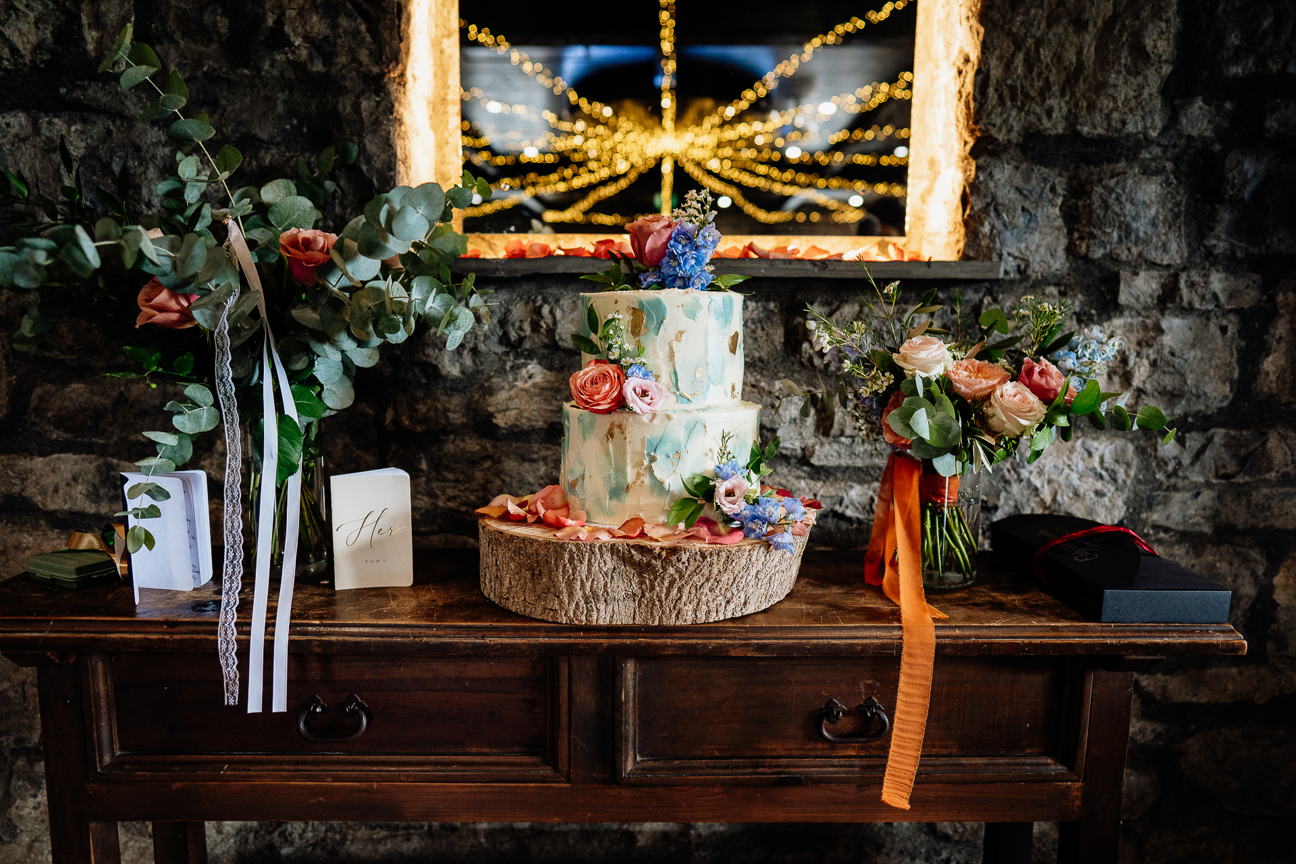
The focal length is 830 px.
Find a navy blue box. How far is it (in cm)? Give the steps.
Position in the image: (1107, 573)
Edge pixels: (990, 531), (1226, 614)
Size in the image = √((1226 − 990)² + (614 − 531)²) = 250 px
Physical size ≈ 30.4 cm
Distance from the camera = focal length × physical size / size in the image = 830 × 30.4 / 250 = 100.9 cm
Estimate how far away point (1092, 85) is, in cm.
124.0
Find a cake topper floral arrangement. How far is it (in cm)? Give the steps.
Position in the image: (670, 252)
Edge pixels: (581, 277), (719, 232)
Size in the image = √((719 − 581)² + (277 − 232)²) = 145 px
Physical size ≈ 17.8 cm
Distance from the camera = focal length × physical size / size in the image = 830 × 17.8 / 145 = 101.9 cm
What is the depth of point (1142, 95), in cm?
124.0
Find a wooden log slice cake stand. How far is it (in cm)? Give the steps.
Position in the image: (629, 576)
Edge pixels: (481, 570), (794, 580)
Size in the image = √((794 − 481)² + (580 − 570)²) = 313 px
Physical size ≈ 36.5 cm
Distance from the camera = focal length × physical size / size in the image = 830 × 36.5 / 313 = 96.8 cm
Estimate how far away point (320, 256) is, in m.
0.956
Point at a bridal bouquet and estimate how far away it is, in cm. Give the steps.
Position in the image: (964, 400)
Edge pixels: (786, 389), (1159, 408)
Size in the image = √((1159 − 786)² + (408 − 389)²) = 373 px
Physical size ≈ 45.7 cm
Distance from the camera = focal length × physical size / size in the image = 830 × 45.7 / 373 = 101.7 cm
